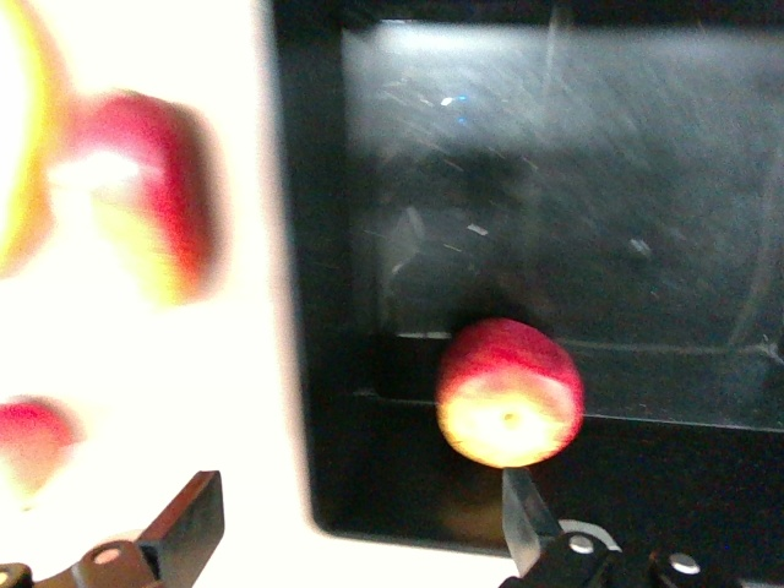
**If you slide a card upward over the picture from the bottom, which of the red-yellow mango or the blurred red fruit at pixel <32, 441> disappears sooner?**
The blurred red fruit.

**Would a line sliding down from the top of the photo reach the blurred red fruit at pixel <32, 441> before the red-yellow mango?**
No.

**To increase the gap between the blurred red fruit at pixel <32, 441> and the red-yellow mango by moving only the blurred red fruit at pixel <32, 441>, do I sweep it right or left in the image?**
Left.

**Splitting the photo down the middle, which half would be wrong to throw away if the red-yellow mango is needed, right or left?**
Left.

**Should a hand pushing the blurred red fruit at pixel <32, 441> toward the gripper rest on its right side, camera's view?**
No.

